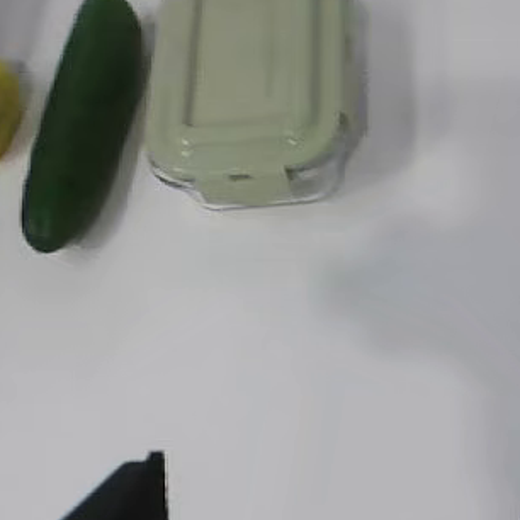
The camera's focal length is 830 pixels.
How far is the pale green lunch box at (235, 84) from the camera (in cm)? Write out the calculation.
Actual span ≈ 10.6 cm
Edge pixels: (150, 84), (357, 84)
Span in pixels = 357 - 150 = 207 px
Distance = focal length × actual span / span in pixels = 830 × 10.6 / 207 = 42.5 cm
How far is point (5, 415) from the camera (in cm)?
43.3
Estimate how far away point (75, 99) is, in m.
0.462
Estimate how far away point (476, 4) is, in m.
0.486
